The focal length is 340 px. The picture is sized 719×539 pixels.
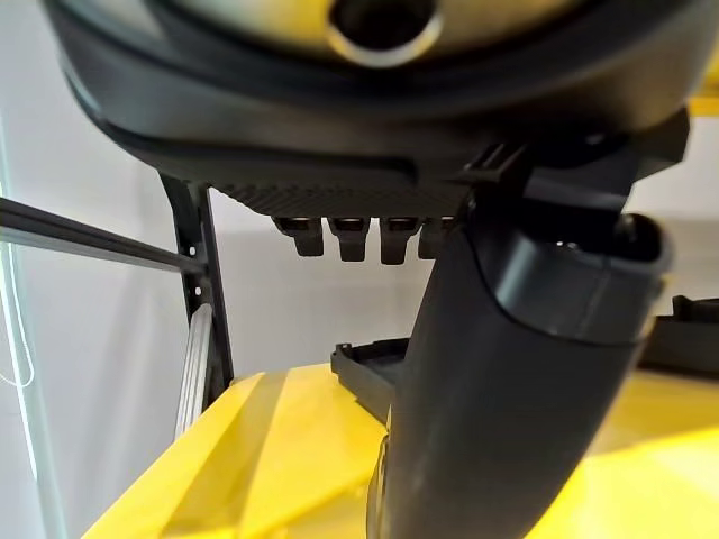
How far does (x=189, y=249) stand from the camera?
0.53 m

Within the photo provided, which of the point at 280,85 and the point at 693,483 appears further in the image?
the point at 693,483

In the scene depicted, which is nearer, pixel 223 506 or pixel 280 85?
pixel 280 85

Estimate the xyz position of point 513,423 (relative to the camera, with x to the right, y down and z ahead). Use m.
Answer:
(0.025, 0.025, 0.061)

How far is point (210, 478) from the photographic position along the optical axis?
0.20 meters

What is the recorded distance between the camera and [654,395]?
0.794 feet

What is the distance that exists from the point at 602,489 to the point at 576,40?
0.18 meters

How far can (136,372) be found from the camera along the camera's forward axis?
80.1 centimetres

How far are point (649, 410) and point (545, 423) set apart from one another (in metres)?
0.23

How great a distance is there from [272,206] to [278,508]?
0.15 m

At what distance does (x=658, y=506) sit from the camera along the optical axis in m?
0.14

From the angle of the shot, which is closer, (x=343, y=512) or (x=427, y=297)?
(x=427, y=297)

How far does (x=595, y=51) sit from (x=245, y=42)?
4.2 cm

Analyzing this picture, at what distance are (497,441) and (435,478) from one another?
0.061ft

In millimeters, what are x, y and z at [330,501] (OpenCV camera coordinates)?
(-22, 105, 165)

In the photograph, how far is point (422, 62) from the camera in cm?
4.4

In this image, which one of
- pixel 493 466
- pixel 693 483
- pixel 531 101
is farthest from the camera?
pixel 693 483

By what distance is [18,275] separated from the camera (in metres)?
0.76

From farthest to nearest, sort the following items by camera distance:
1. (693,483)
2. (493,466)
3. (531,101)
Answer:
(693,483), (493,466), (531,101)

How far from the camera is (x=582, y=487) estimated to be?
156 mm

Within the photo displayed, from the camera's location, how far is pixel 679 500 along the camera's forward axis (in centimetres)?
14.2

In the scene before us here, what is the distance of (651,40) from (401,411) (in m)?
0.08

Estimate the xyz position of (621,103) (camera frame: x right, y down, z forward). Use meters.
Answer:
(0.033, -0.024, 0.045)
